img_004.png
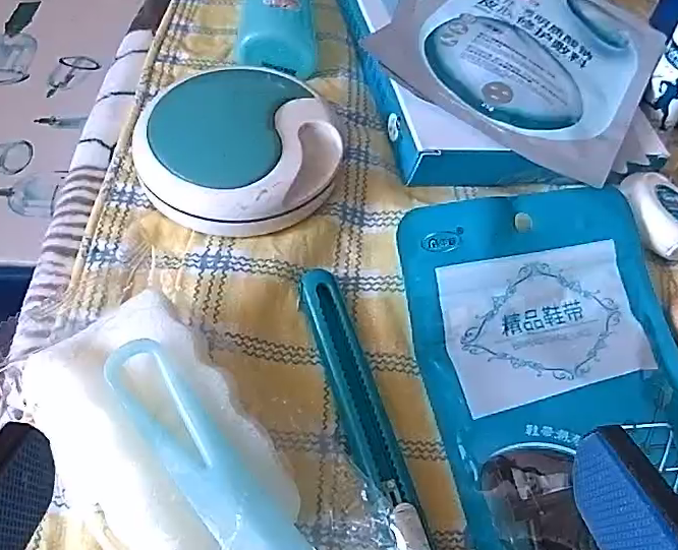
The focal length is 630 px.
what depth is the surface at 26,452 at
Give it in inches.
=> 4 inches.
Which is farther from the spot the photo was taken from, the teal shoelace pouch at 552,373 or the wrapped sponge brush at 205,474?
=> The teal shoelace pouch.
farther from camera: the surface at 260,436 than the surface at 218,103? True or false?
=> False.
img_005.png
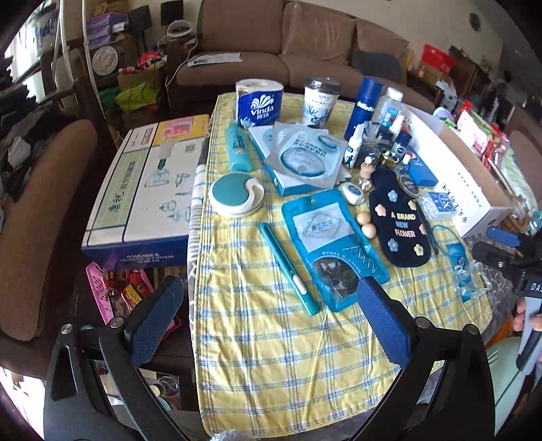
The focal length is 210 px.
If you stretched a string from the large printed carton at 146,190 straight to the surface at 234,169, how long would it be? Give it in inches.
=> 8 inches.
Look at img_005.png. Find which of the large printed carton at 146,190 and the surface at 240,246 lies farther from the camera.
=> The large printed carton at 146,190.
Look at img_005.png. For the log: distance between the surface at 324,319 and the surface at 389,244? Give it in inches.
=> 6 inches.
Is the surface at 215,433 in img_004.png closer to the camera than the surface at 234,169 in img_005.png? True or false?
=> True.
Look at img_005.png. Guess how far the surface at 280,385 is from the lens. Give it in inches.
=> 7 inches.
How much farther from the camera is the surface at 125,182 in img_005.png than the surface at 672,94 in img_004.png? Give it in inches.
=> 4 inches.
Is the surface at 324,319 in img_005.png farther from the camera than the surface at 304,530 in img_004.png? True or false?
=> True.
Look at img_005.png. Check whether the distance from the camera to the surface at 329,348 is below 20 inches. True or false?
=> True.
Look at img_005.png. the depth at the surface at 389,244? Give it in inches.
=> 11 inches.
